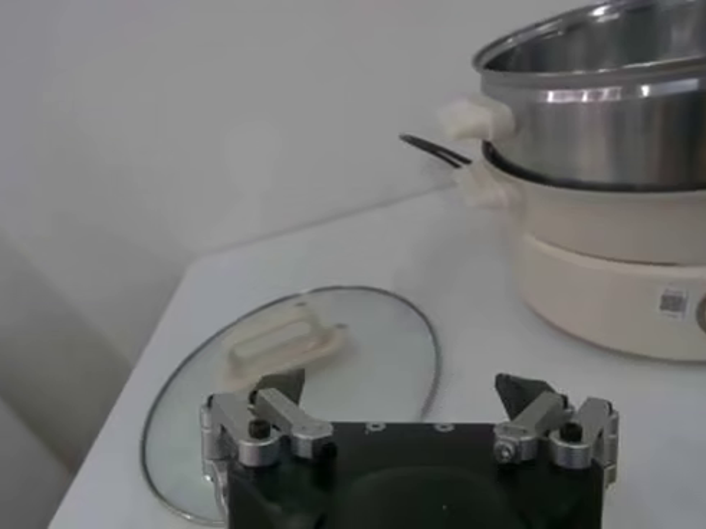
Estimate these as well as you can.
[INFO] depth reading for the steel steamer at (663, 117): 248 mm
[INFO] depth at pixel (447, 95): 644 mm
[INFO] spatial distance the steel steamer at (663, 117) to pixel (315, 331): 304 mm
